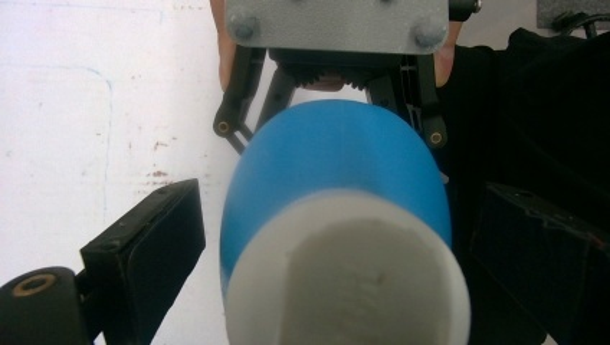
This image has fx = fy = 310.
the surface at x=203, y=315-the surface at x=550, y=26 closer to camera	The surface at x=203, y=315.
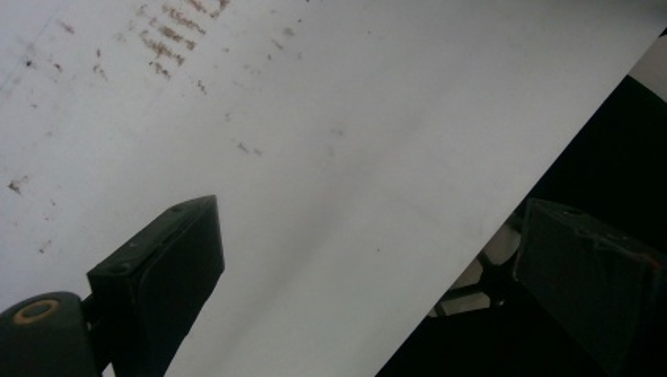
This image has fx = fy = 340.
the surface at x=543, y=266-the surface at x=447, y=139 closer to camera	The surface at x=543, y=266.
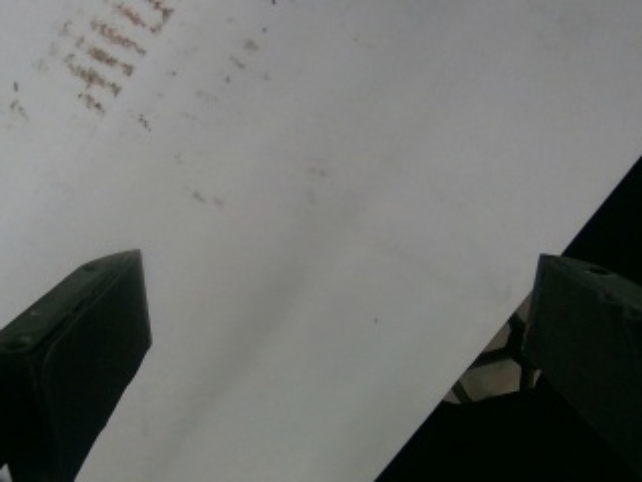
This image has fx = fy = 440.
the surface at x=167, y=45-the surface at x=73, y=386 closer to camera	The surface at x=73, y=386.
